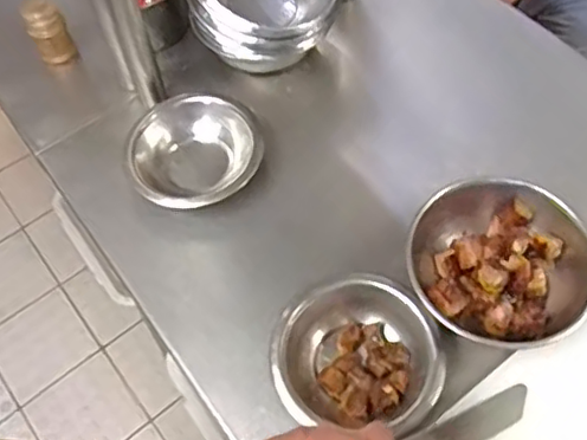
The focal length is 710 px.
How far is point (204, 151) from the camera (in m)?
0.75
